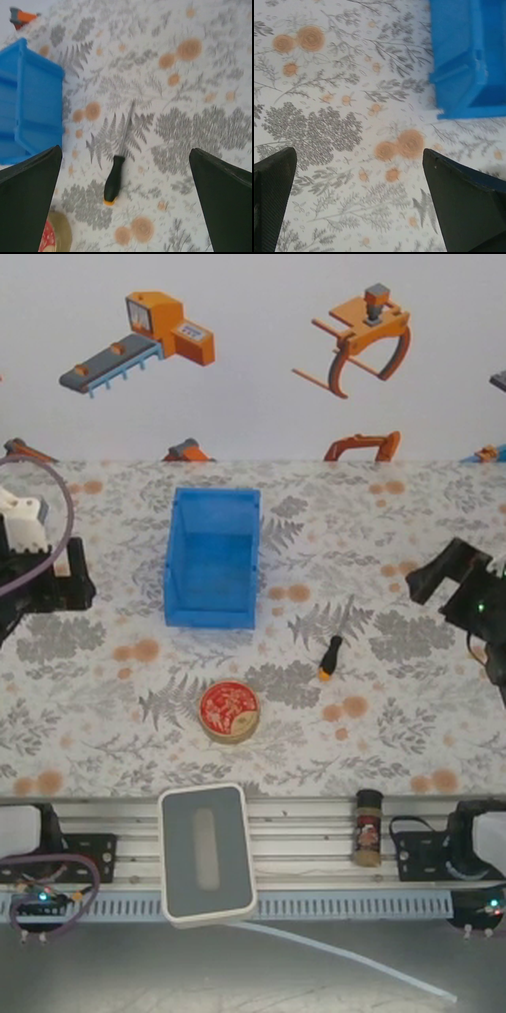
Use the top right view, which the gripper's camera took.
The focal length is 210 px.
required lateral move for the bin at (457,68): Right.
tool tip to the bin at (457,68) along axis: 12.9 centimeters.
